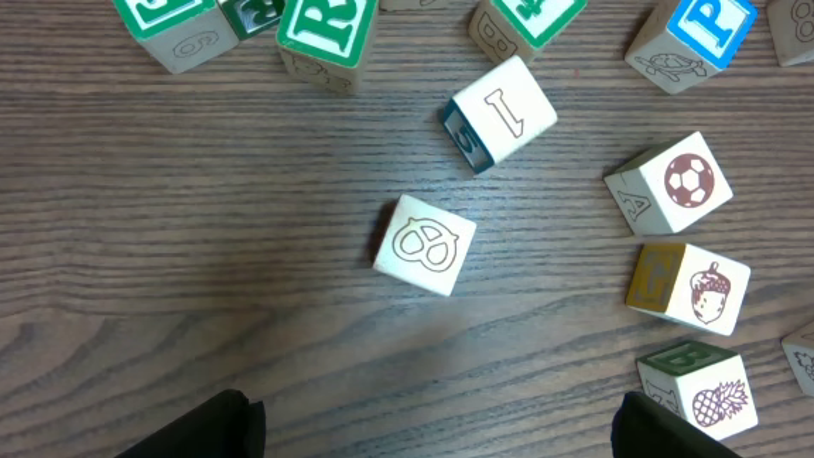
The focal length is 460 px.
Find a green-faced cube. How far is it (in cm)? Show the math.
Position in the image: (181, 28)
Opposite edges: (133, 36), (236, 36)
Span in pixels = 236 − 133 = 103 px
True span ≈ 3.7 cm
Distance from the camera = focal length × true span / span in pixels = 460 × 3.7 / 103 = 16.5 cm
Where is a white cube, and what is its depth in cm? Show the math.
Position in the image: (428, 235)
Opposite edges: (386, 230), (464, 260)
Span in pixels = √((464 − 386)² + (260 − 230)²) = 84 px
True span ≈ 3.0 cm
Distance from the camera = focal length × true span / span in pixels = 460 × 3.0 / 84 = 16.4 cm
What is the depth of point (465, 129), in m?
0.175
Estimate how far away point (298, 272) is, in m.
0.190
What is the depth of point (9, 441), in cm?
17.7
